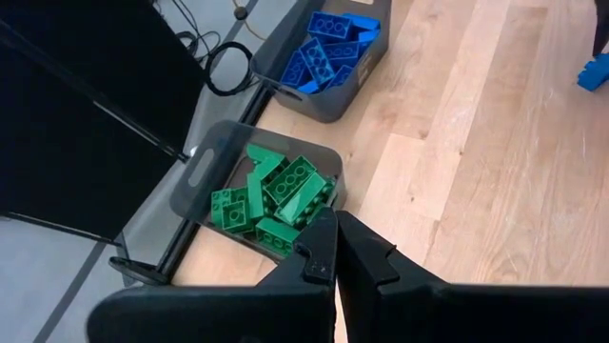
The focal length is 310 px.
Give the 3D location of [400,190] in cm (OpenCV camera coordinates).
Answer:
(11.8, 2.0, 39.0)

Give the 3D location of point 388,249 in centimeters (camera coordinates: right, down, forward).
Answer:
(2.0, 1.8, 7.4)

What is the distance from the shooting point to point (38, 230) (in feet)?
5.783

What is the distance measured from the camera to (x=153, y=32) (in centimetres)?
143.6

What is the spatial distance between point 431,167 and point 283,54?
27.9 cm

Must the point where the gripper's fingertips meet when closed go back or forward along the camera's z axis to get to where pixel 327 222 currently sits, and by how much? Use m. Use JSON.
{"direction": "back", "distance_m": 0.018}

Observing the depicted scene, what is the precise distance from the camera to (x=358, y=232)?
0.085 metres

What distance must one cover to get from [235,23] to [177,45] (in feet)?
1.731

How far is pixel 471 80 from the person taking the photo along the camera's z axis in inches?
16.65

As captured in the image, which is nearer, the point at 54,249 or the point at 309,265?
the point at 309,265

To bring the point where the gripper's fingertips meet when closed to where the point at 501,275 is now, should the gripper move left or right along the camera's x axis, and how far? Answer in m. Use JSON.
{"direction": "right", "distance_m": 0.196}

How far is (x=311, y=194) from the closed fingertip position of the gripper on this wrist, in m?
0.242

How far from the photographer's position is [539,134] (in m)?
0.369

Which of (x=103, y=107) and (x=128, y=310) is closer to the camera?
(x=128, y=310)

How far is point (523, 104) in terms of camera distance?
0.389 m

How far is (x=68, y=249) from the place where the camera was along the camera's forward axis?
5.380 ft

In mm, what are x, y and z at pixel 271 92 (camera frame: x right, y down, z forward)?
(-55, -126, 475)

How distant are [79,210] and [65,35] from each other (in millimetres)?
715

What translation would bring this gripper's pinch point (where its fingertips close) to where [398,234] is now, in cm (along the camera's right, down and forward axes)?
(9.9, 5.3, 26.0)

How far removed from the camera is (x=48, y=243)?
1.702m

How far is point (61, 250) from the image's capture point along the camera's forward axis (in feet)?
5.421

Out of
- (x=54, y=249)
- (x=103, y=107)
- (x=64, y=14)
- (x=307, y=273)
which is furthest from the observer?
(x=54, y=249)

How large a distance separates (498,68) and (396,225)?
262 mm

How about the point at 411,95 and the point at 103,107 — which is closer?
the point at 411,95

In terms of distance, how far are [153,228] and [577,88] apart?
1.640 meters

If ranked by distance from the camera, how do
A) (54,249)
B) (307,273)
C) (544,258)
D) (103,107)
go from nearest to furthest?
(307,273), (544,258), (103,107), (54,249)

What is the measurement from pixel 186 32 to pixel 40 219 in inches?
55.61
